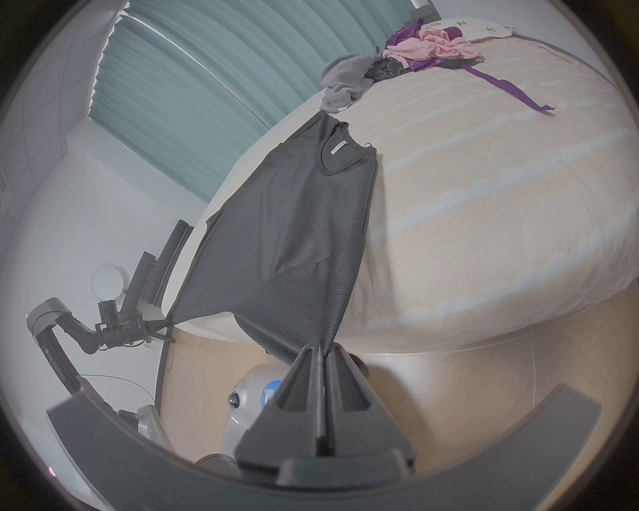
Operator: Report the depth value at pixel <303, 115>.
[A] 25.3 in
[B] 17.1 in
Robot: [A] 25.3 in
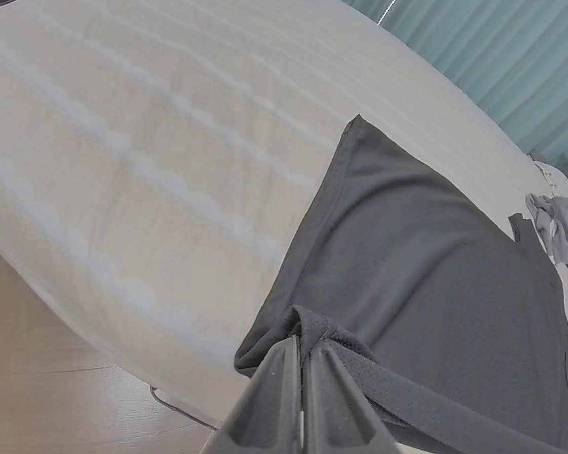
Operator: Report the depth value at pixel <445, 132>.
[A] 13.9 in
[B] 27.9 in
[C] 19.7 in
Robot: [C] 19.7 in
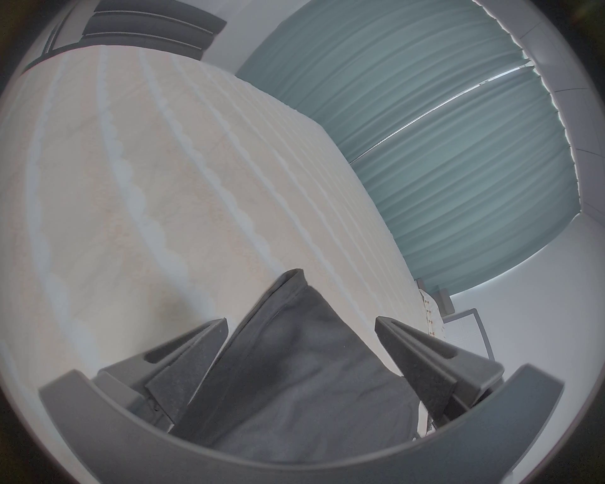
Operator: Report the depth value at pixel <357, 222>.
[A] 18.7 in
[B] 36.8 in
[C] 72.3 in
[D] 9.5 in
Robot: [A] 18.7 in
